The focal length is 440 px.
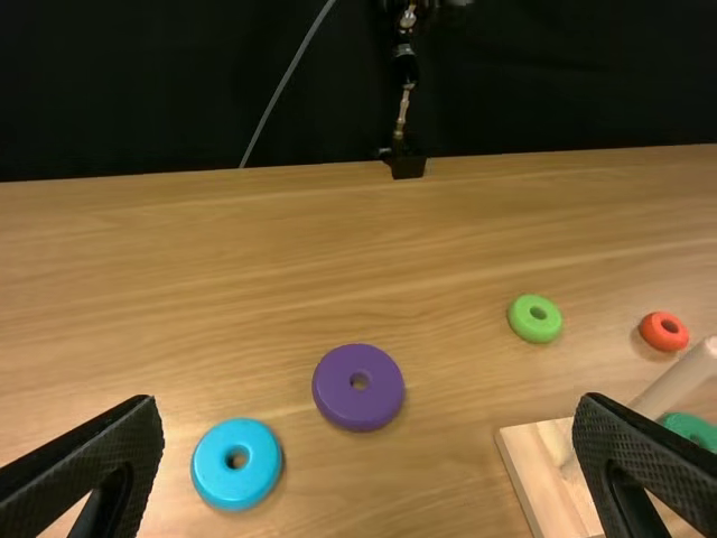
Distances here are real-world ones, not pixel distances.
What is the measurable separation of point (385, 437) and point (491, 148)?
643 millimetres

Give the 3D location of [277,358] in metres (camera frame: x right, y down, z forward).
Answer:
(-0.076, 0.082, 0.392)

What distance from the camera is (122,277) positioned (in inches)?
17.06

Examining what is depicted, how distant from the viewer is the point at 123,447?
69mm

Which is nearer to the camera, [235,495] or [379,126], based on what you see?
[235,495]

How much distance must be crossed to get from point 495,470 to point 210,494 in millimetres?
215

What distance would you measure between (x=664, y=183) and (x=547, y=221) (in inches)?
10.86

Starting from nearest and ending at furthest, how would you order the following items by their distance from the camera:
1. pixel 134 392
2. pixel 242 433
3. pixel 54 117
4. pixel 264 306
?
pixel 242 433 < pixel 134 392 < pixel 264 306 < pixel 54 117

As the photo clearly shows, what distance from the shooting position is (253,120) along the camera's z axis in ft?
2.176

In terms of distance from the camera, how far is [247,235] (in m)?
0.496

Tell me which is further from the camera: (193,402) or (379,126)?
(379,126)

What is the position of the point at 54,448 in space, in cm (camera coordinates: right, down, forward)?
(-4.6, 2.7, 6.5)

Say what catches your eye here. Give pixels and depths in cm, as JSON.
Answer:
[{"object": "black backdrop", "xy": [168, 89], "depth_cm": 60.0}]

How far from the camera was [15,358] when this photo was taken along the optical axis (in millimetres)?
361

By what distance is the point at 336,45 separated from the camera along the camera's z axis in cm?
61.4

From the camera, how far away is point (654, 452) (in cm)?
6.4

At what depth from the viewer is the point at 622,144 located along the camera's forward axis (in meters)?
0.885

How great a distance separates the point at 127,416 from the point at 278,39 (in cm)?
63.1
